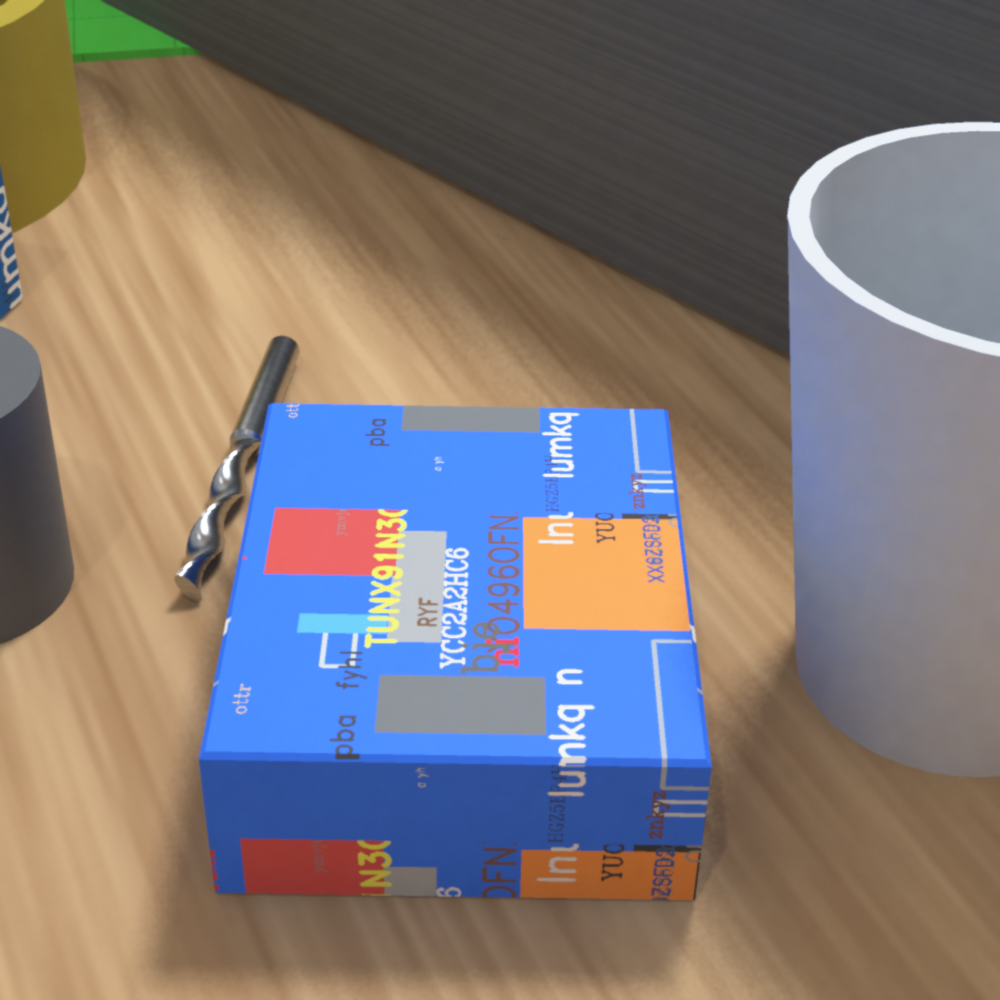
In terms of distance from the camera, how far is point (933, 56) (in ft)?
1.03

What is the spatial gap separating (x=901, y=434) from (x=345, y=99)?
0.25m

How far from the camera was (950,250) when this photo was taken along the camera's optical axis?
0.28 meters

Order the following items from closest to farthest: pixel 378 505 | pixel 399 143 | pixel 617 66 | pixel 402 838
pixel 402 838, pixel 378 505, pixel 617 66, pixel 399 143

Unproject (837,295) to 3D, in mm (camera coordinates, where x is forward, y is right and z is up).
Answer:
(236, 45, 27)

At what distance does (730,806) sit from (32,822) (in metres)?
0.11

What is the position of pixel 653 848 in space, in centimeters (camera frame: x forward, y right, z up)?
(25.1, 2.2, -4.9)

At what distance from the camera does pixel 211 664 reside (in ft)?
0.97

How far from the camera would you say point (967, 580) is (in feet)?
0.82

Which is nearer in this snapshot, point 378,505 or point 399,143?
point 378,505

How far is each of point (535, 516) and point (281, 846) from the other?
67mm

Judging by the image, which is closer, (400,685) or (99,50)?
(400,685)

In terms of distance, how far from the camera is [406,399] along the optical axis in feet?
1.18

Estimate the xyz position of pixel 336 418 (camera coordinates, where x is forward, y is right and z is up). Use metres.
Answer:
(0.304, -0.028, 0.014)

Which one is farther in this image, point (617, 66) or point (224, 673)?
point (617, 66)

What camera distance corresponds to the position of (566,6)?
379mm

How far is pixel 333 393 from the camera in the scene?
362 mm

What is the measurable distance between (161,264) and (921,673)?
0.21m

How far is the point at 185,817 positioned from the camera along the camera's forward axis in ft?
0.88

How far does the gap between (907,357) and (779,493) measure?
0.11m

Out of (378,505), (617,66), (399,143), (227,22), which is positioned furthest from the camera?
(227,22)

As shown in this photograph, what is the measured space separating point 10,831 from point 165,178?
0.21 metres

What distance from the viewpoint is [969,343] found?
225mm
